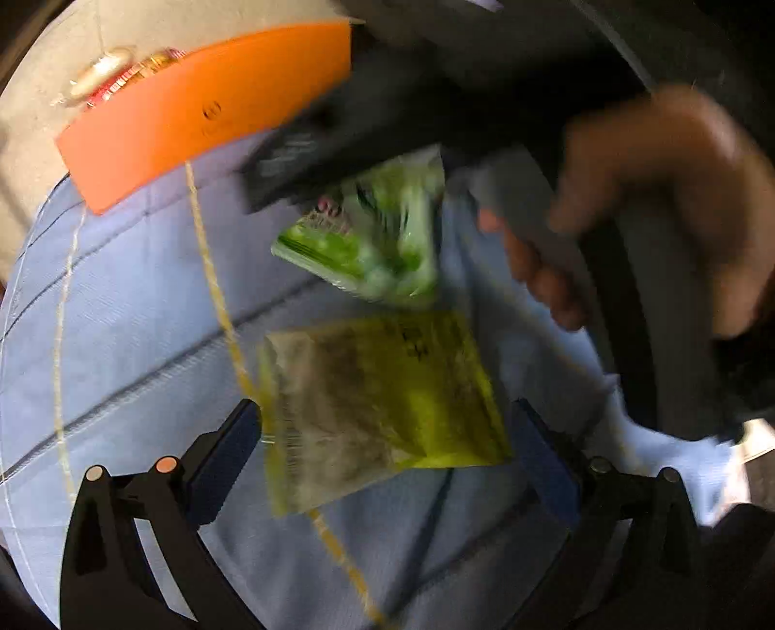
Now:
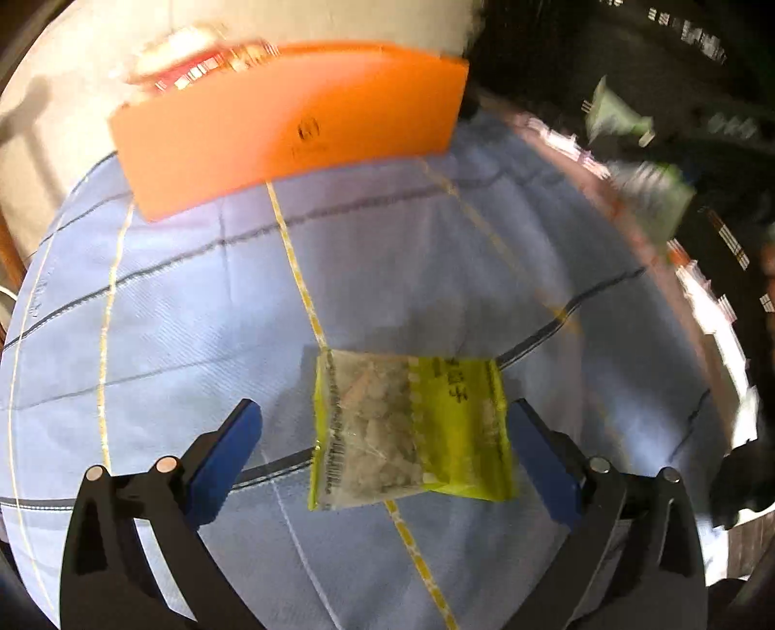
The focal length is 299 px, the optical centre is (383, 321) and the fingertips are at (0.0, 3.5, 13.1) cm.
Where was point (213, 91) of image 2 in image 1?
[130, 98]
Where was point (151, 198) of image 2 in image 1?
[96, 196]
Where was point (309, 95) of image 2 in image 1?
[209, 83]
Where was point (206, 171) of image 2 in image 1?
[134, 164]
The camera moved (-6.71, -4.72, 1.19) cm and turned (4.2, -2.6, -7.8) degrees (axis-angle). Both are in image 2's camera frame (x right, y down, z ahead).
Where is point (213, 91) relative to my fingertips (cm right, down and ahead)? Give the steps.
Match in image 1: (130, 98)
Lens distortion: too large to triangulate
Depth by eye ≈ 15.9 cm
Right of the camera ≈ -13.9 cm
Down from the camera ≈ -18.8 cm
From the fingertips = (right, down, depth) − fingertips = (-13.9, -18.8, 15.9) − (0.0, 3.5, 13.1) = (-13.9, -22.3, 2.8) cm
Between the fingers? no
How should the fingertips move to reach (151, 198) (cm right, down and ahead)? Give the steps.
Match in image 1: (96, 196)
Lens distortion: too large to triangulate
Depth by eye ≈ 19.7 cm
Right of the camera ≈ -21.5 cm
Down from the camera ≈ -11.4 cm
From the fingertips = (right, down, depth) − fingertips = (-21.5, -11.4, 19.7) − (0.0, 3.5, 13.1) = (-21.5, -14.9, 6.6) cm
Between the fingers? no
